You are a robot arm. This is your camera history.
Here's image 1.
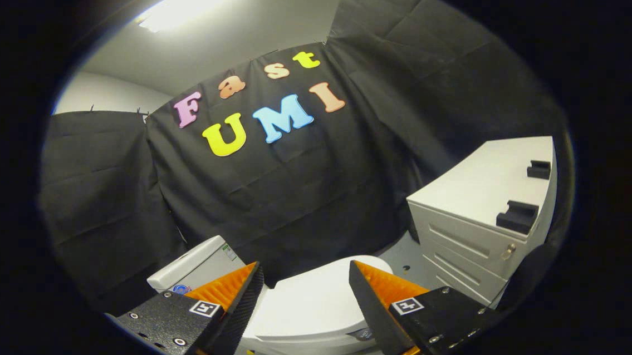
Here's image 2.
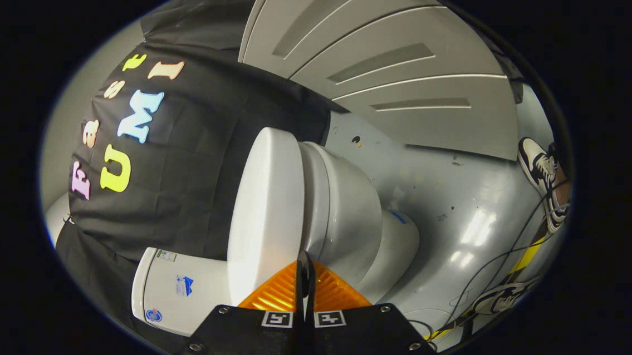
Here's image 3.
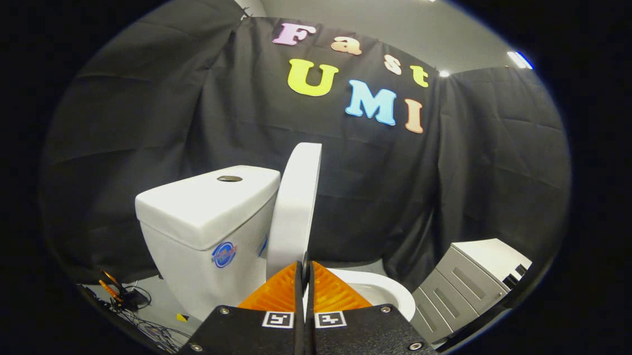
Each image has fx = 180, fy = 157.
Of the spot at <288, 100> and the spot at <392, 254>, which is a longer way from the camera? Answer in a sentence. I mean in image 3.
Of the spot at <288, 100> and the spot at <392, 254>, the one farther from the camera is the spot at <392, 254>.
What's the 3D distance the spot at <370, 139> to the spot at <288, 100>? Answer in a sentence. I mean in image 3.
The direct distance between the spot at <370, 139> and the spot at <288, 100> works out to 21.8 inches.
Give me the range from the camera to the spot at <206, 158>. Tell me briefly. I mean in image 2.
The spot at <206, 158> is at a depth of 32.8 inches.
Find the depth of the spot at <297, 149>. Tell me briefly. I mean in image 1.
The depth at the spot at <297, 149> is 44.3 inches.
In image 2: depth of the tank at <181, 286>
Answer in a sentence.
The camera's distance to the tank at <181, 286> comes out to 9.9 inches.
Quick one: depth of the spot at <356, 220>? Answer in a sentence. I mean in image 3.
From where the picture was taken, the spot at <356, 220> is about 42.1 inches away.
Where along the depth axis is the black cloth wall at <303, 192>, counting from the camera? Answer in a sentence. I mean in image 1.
The picture puts the black cloth wall at <303, 192> at a depth of 42.7 inches.
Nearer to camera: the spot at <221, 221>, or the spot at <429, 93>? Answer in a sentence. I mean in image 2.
Comparing how far the spot at <221, 221> and the spot at <429, 93> are from the camera, the nearer is the spot at <429, 93>.
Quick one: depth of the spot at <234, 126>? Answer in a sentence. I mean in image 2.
The distance from the camera to the spot at <234, 126> is 33.8 inches.
